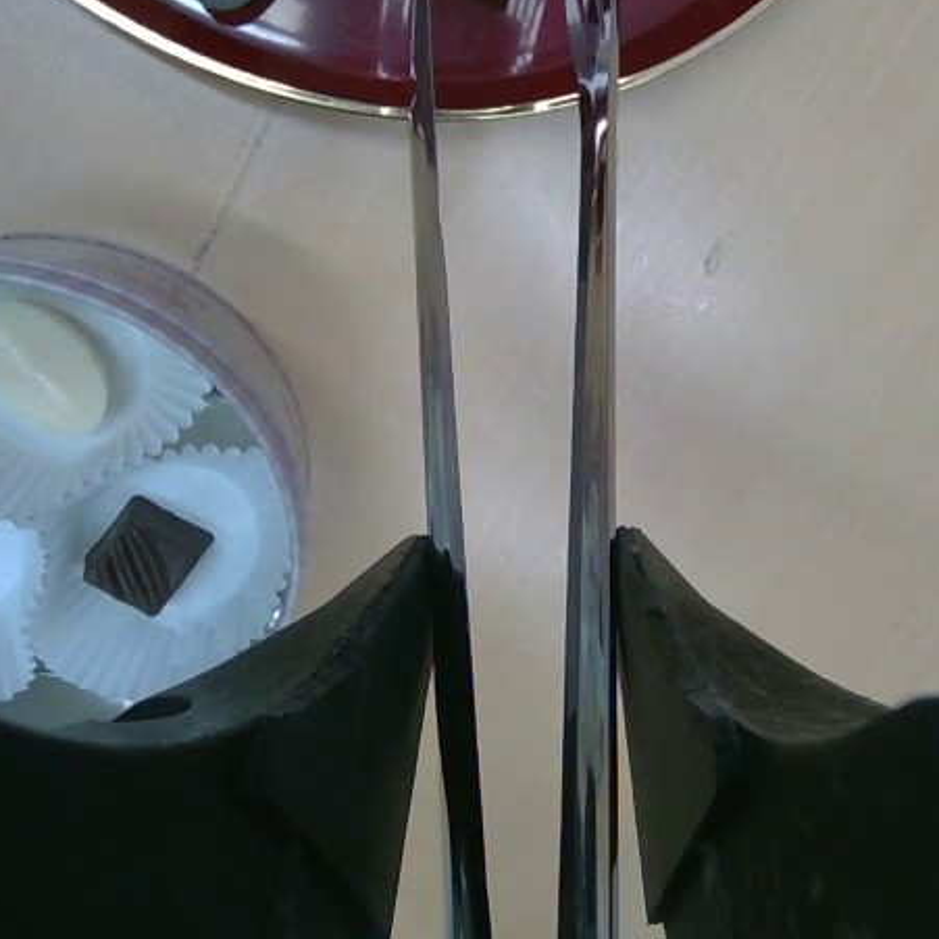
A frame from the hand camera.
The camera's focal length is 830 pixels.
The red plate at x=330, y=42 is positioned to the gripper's left.
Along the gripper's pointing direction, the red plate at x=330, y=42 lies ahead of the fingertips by 0.144 metres.
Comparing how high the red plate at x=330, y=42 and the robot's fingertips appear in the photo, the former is higher.
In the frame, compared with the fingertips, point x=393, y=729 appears lower.
